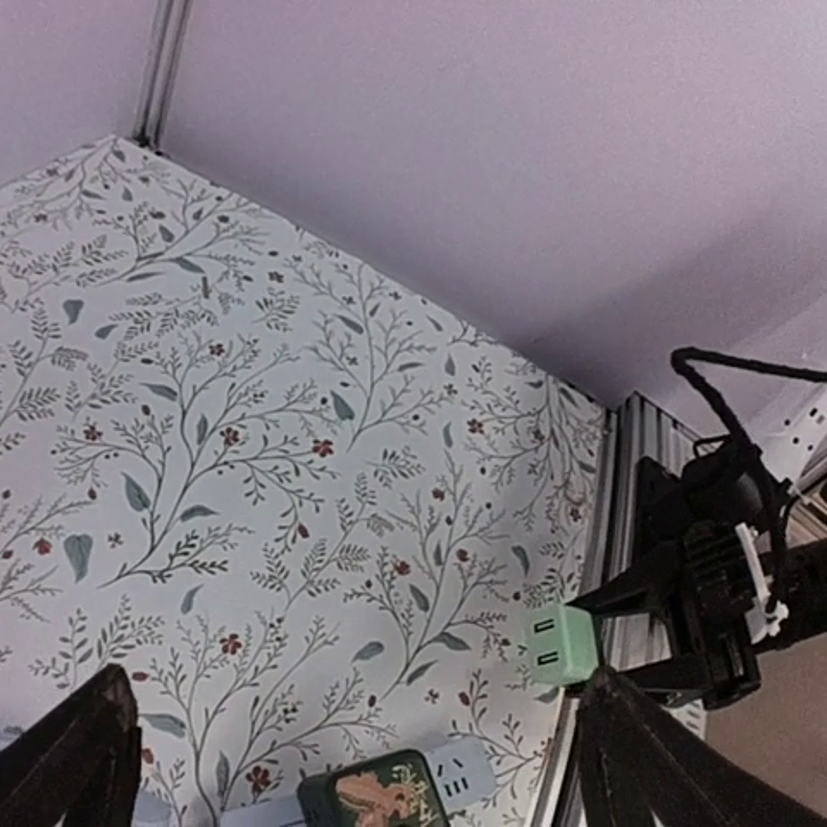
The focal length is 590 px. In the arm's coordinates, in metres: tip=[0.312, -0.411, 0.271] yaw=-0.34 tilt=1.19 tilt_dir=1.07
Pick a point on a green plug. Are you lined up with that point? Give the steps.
Green plug: at (562, 650)
Going straight down, the gripper lands at: (183, 785)
Gap right in the image ≈ 0.160 m
Gap up in the image ≈ 0.061 m
Image right, in the arm's axes = (cos(yaw), sin(yaw)) = (cos(-0.34), sin(-0.34)) = (0.943, -0.333)
Image up, in the arm's axes = (-sin(yaw), cos(yaw)) = (0.333, 0.943)
Move = gap right · image right + gap up · image up = 0.160 · (0.943, -0.333) + 0.061 · (0.333, 0.943) = (0.171, 0.004) m
Goal = tip + move = (0.312, -0.411) + (0.171, 0.004) = (0.483, -0.407) m
Distance to move = √(0.171² + 0.004²) = 0.171 m
Lined up (within 0.02 m)? 0.171 ≥ 0.02, so no
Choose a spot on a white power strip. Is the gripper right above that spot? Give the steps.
White power strip: at (459, 765)
Going straight down, the gripper lands at: (183, 785)
Gap right in the image ≈ 0.163 m
Gap up in the image ≈ 0.018 m
Image right, in the arm's axes = (cos(yaw), sin(yaw)) = (cos(-0.34), sin(-0.34)) = (0.943, -0.333)
Image up, in the arm's axes = (-sin(yaw), cos(yaw)) = (0.333, 0.943)
Move = gap right · image right + gap up · image up = 0.163 · (0.943, -0.333) + 0.018 · (0.333, 0.943) = (0.160, -0.037) m
Goal = tip + move = (0.312, -0.411) + (0.160, -0.037) = (0.472, -0.448) m
Distance to move = √(0.160² + (-0.037)²) = 0.164 m
Lined up (within 0.02 m)? 0.164 ≥ 0.02, so no
